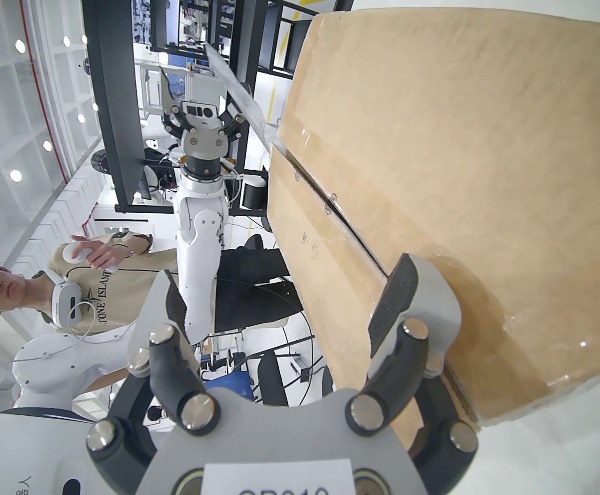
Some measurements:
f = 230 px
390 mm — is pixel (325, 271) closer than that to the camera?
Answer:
Yes.
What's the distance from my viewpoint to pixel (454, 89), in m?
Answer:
0.095
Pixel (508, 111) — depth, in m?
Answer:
0.077
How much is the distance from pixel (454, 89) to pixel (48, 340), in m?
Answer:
0.632
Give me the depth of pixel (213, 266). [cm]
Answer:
50.8
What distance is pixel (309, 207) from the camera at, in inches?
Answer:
7.8
